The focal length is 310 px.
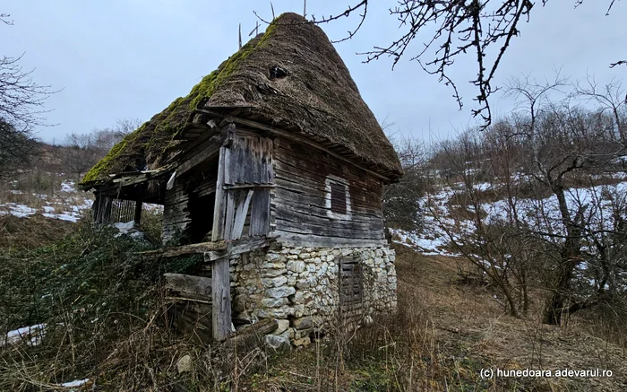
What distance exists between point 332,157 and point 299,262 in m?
2.60

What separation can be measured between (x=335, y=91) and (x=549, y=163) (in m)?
6.81

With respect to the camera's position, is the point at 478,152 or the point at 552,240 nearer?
the point at 552,240

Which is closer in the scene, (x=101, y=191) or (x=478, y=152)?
(x=101, y=191)

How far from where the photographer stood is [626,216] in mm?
7551

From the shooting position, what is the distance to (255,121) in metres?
5.29

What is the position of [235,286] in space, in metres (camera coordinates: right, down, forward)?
(-1.35, 1.55, 5.38)

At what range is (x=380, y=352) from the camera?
4.38 metres

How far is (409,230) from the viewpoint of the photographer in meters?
17.2

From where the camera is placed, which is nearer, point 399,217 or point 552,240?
point 552,240

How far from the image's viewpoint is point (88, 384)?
3.26 m

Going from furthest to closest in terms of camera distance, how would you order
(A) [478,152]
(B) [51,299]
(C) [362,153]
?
1. (A) [478,152]
2. (C) [362,153]
3. (B) [51,299]

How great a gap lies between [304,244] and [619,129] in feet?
23.0

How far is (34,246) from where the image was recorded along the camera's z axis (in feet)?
32.6

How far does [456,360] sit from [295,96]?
16.7 feet

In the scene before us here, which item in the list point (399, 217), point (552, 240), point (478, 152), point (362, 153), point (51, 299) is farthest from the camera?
point (399, 217)

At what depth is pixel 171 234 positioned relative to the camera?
7.73 metres

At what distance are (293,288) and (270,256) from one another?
2.23ft

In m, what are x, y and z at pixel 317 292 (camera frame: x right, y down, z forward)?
(0.07, 1.80, 5.82)

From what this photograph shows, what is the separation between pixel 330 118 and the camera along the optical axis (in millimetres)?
6527

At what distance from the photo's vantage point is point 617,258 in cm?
708

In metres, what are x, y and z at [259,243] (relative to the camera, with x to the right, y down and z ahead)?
(-0.88, 0.77, 5.11)

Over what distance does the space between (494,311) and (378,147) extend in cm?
610
